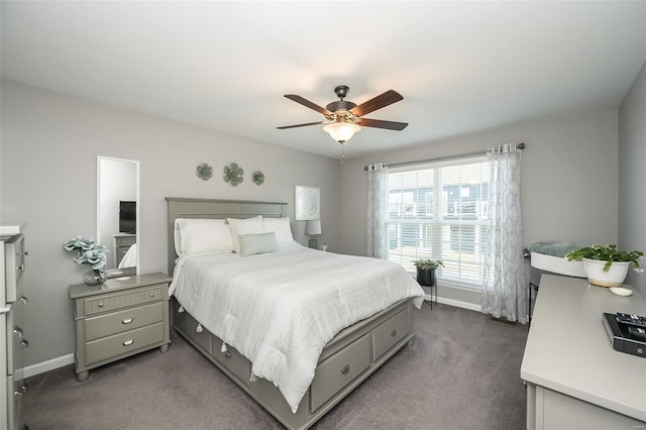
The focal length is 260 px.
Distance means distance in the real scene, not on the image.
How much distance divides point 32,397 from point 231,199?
8.34 ft

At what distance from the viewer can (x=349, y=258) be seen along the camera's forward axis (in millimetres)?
2920

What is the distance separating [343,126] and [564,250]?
2570 millimetres

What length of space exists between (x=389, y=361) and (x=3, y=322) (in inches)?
102

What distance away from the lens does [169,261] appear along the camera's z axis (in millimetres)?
3117

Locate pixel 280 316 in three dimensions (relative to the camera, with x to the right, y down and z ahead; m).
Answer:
(-0.27, 0.65, 1.67)

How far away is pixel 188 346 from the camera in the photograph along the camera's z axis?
2734 mm

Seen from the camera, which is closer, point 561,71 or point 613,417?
point 613,417

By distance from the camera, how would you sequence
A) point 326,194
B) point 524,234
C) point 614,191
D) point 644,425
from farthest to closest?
1. point 326,194
2. point 524,234
3. point 614,191
4. point 644,425

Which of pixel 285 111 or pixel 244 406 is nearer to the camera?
pixel 244 406

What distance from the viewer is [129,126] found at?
2836 millimetres

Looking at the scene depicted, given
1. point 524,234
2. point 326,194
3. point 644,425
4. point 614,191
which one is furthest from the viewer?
point 326,194

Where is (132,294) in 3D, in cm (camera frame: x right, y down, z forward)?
(-178, 74, 245)

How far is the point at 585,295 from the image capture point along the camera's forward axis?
61.6 inches

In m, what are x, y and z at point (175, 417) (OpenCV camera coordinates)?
(-1.02, 1.40, 1.81)

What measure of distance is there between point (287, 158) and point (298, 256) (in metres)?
2.05

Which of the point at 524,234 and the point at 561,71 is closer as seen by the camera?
the point at 561,71

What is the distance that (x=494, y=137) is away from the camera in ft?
11.7

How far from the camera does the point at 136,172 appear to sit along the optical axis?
291 centimetres

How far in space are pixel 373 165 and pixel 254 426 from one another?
4.04 m

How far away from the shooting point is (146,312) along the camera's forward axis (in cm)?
252

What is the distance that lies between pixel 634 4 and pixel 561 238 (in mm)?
2502

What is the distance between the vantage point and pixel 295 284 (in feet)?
6.36
